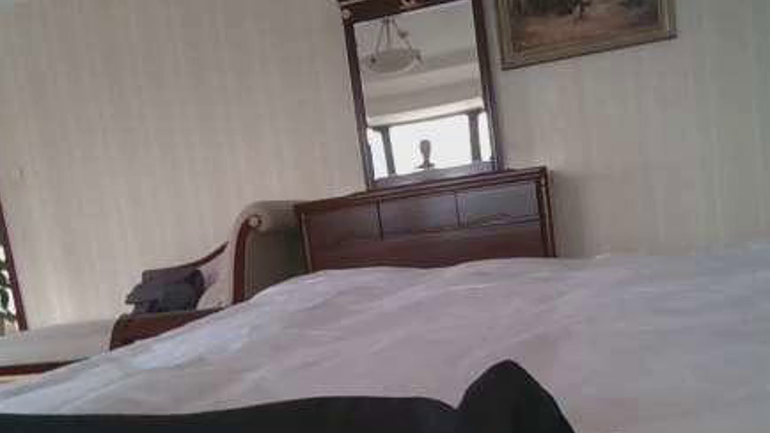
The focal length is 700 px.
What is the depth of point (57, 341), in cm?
343.1
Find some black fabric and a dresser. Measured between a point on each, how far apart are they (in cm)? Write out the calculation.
Black fabric: at (169, 290), depth ≈ 342.1 cm
Dresser: at (485, 215), depth ≈ 303.5 cm
Difference across the image ≈ 154.5 cm
Depth difference = 342.1 - 303.5 = 38.6 cm
Total distance = sqrt(difference across the image^2 + depth difference^2) = sqrt(154.5^2 + 38.6^2) = 159.2 cm
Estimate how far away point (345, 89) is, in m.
3.582
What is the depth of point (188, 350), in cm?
84.0
